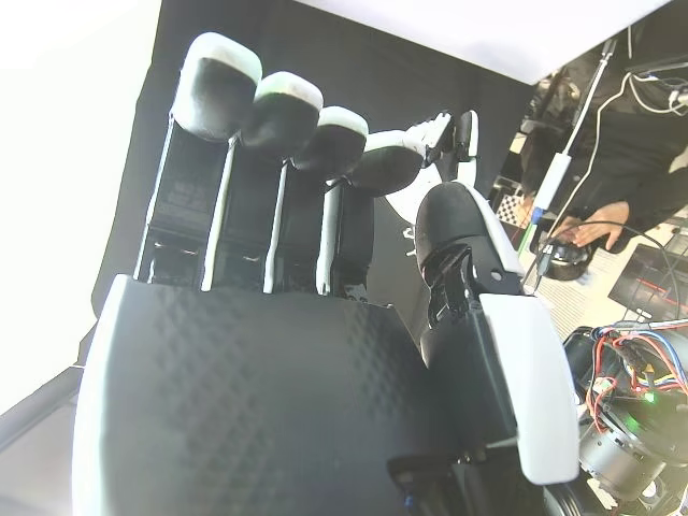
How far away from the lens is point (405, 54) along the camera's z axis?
807 millimetres

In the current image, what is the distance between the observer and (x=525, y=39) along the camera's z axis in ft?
1.74

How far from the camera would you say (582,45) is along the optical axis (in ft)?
1.61

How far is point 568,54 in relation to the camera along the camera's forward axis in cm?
52.6

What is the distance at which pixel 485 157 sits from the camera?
98.2 centimetres

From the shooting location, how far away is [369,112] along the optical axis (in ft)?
2.79

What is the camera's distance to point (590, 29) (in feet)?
1.47

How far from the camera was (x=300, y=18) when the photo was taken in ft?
2.43

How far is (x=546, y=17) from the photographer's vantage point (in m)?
0.46
